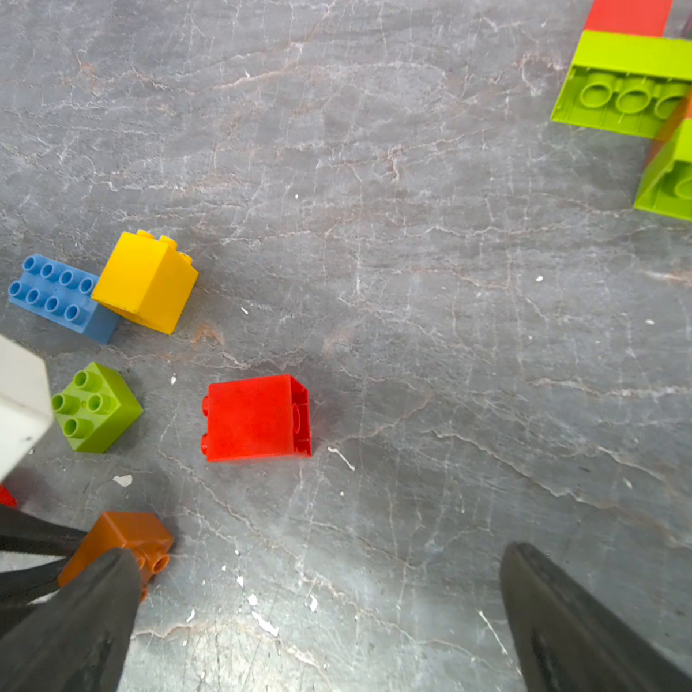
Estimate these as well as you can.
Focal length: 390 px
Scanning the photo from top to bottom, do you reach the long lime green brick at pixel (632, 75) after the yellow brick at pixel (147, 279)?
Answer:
no
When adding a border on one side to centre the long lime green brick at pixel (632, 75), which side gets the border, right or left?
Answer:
right
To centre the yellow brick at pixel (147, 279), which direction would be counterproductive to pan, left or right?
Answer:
right
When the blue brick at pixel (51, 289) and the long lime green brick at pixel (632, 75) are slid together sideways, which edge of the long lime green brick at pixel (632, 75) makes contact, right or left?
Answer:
left
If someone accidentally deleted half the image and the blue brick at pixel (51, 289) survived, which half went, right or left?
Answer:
right
